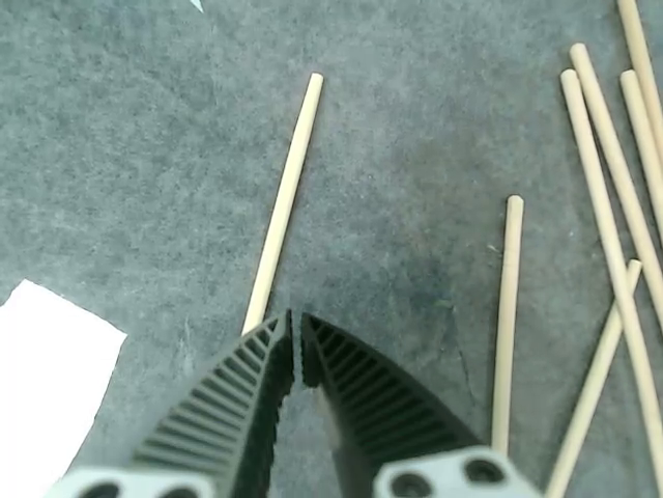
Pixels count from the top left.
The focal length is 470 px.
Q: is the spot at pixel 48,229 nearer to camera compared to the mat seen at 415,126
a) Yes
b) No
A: a) Yes
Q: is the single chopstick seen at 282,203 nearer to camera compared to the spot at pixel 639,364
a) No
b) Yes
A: b) Yes
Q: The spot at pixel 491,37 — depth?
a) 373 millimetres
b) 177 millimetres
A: b) 177 millimetres
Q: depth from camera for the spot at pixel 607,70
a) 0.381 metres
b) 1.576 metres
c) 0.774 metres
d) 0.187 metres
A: d) 0.187 metres
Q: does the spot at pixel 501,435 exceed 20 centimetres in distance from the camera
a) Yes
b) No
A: b) No
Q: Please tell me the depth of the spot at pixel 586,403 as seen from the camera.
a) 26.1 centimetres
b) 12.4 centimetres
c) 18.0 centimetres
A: c) 18.0 centimetres
